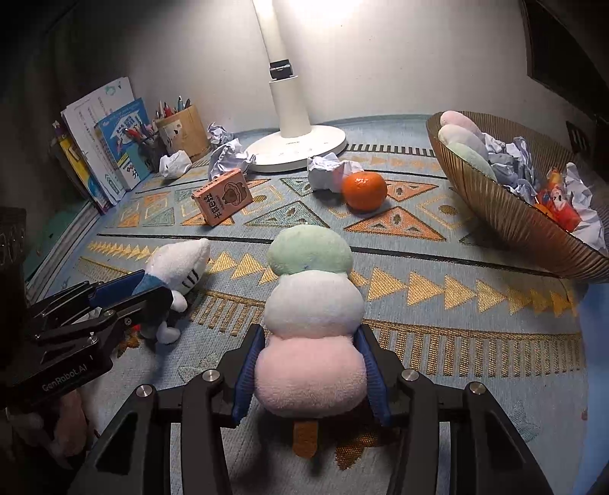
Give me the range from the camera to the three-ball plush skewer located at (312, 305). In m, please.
0.108
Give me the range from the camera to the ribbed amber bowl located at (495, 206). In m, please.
0.108
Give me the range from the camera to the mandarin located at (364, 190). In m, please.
0.188
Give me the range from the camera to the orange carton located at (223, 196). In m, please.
0.228
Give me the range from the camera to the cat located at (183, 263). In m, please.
0.156
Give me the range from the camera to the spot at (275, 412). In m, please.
0.087
